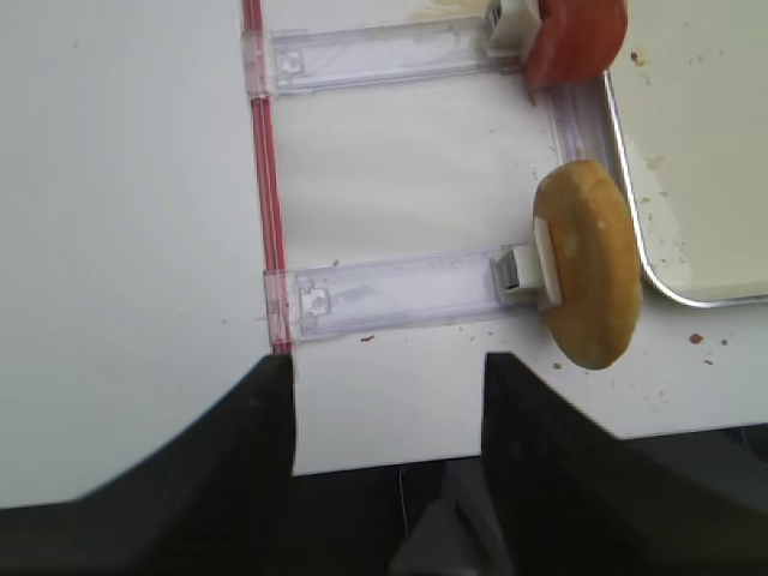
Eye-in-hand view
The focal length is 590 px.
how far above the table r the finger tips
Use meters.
approximately 0.187 m

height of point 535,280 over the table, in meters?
approximately 0.042 m

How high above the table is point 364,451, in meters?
approximately 0.000 m

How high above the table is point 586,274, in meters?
approximately 0.076 m

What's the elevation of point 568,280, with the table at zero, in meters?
approximately 0.059 m

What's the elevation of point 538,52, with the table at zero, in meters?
approximately 0.033 m

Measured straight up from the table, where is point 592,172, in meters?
approximately 0.084 m

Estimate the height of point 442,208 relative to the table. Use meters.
approximately 0.000 m

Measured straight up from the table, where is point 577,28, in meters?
approximately 0.049 m

